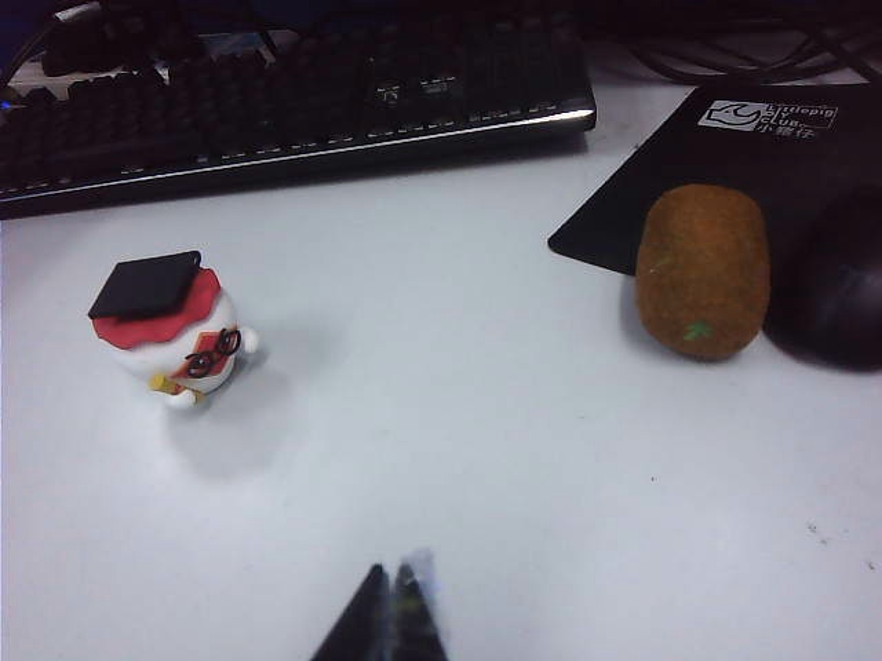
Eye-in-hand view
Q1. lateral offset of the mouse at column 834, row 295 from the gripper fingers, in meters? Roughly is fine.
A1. 0.16m right.

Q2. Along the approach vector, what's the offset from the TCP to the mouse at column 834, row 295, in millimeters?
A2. 159mm.

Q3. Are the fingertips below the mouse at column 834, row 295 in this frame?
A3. Yes.

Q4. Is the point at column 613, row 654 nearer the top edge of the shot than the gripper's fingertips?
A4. No.

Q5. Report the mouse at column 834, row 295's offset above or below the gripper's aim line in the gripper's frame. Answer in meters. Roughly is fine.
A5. 0.04m down.

